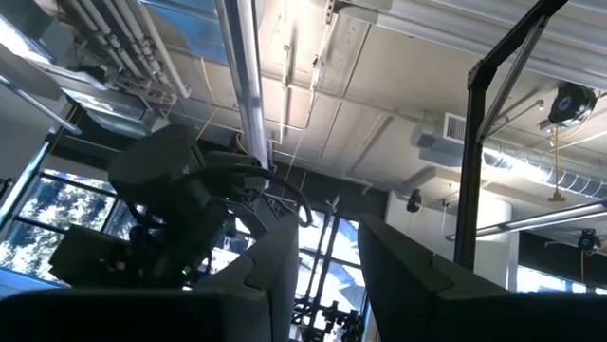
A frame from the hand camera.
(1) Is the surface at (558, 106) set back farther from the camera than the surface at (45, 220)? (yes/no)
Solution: No
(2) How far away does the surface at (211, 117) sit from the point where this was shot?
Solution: Around 3.45 m
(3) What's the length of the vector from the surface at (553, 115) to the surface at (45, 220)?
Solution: Around 5.07 m
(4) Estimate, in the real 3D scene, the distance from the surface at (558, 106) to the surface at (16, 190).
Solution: Around 5.24 m
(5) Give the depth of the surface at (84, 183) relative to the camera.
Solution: Around 3.72 m
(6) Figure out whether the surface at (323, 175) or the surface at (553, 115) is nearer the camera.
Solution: The surface at (553, 115)
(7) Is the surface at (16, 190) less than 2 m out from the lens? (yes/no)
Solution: No
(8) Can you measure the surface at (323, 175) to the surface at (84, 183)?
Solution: Around 2.96 m
